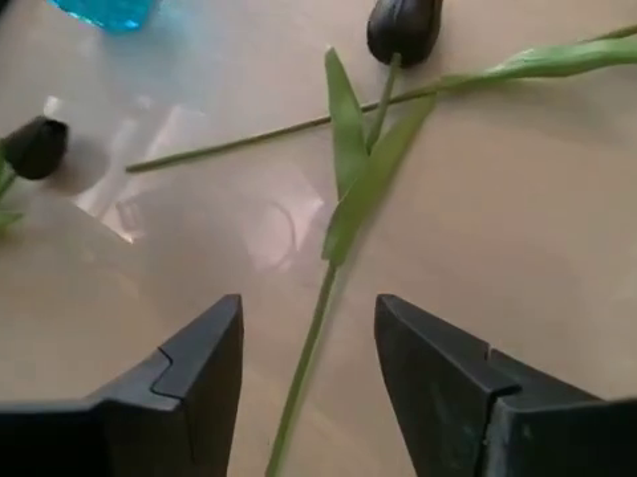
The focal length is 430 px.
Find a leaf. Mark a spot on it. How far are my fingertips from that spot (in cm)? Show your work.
Where the fingertips would meet: pixel (319, 311), depth: about 10.9 cm
Leaf: pixel (356, 158), depth: about 20.9 cm
Forward = object depth - fingertip depth = 20.9 - 10.9 = 10.0 cm
Right of the fingertips: about 2.8 cm
Down from the fingertips: about -5.7 cm
Distance = sqrt(forward^2 + right^2 + down^2) = sqrt(10.0^2 + 2.8^2 + (-5.7)^2) = 11.8 cm
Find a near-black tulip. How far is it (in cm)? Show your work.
Pixel: (405, 27)
Edge pixels: (366, 33), (438, 33)
Size in pixels = 438 - 366 = 72 px
Physical size: about 3.5 cm
Depth = focal length * physical size / size in pixels = 430 * 3.5 / 72 = 20.9 cm
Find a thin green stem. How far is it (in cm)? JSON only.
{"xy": [301, 365], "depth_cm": 21.2}
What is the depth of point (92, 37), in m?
0.325
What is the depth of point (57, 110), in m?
0.319
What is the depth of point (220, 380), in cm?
7.6
